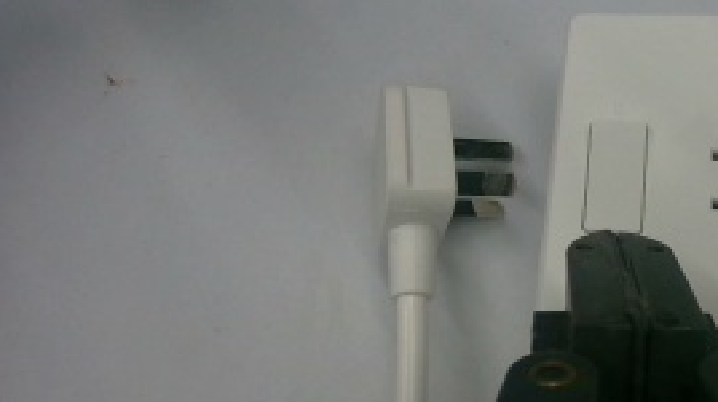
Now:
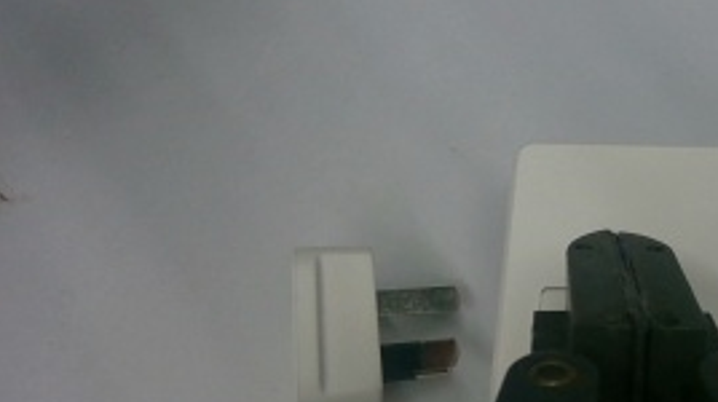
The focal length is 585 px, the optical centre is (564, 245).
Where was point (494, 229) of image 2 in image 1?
[542, 104]
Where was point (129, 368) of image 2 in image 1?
[221, 217]
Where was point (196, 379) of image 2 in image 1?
[280, 225]
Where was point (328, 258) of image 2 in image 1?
[413, 90]
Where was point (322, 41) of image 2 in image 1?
out of view
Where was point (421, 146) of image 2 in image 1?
[479, 38]
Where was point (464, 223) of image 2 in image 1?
[516, 100]
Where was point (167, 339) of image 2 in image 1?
[254, 193]
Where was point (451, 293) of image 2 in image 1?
[509, 149]
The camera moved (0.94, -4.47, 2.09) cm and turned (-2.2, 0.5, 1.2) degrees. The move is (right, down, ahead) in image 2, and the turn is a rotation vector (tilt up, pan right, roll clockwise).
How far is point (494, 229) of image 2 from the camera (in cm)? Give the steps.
Match in image 1: (542, 104)
Lens distortion: small
With the camera's turn undone = (542, 104) rotated by (2.2, -0.5, -1.2) degrees = (533, 80)
Disparity in y = 80 − 229 = -149 px
Pixels from centre = 80 − 245 = -165 px
Depth = (focal length × move down − pixels from centre × move ahead) ÷ disparity = (585 × (-4.47) − (-165) × 2.09) ÷ (-149) = (-2614.95 − (-344.85)) ÷ (-149) = -2270.1 ÷ (-149) = 15.2 cm
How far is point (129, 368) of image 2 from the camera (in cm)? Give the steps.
Match in image 1: (221, 217)
Lens distortion: small
With the camera's turn undone = (221, 217) rotated by (2.2, -0.5, -1.2) degrees = (213, 202)
Disparity in y = 202 − 368 = -166 px
Pixels from centre = 202 − 245 = -43 px
Depth = (focal length × move down − pixels from centre × move ahead) ÷ disparity = (585 × (-4.47) − (-43) × 2.09) ÷ (-166) = (-2614.95 − (-89.87)) ÷ (-166) = -2525.08 ÷ (-166) = 15.2 cm
